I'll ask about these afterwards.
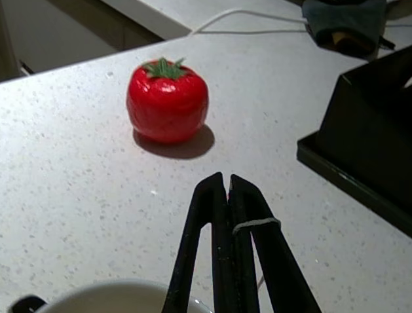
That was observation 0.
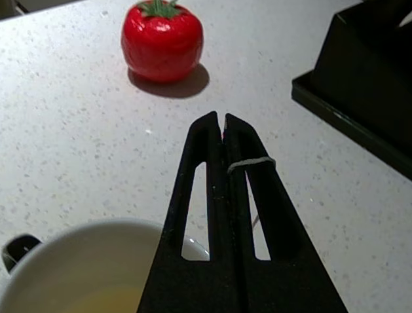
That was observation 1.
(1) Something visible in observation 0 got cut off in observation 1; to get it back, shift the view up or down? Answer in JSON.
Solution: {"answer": "up"}
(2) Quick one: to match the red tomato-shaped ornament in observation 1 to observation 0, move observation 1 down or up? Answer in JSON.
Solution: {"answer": "down"}
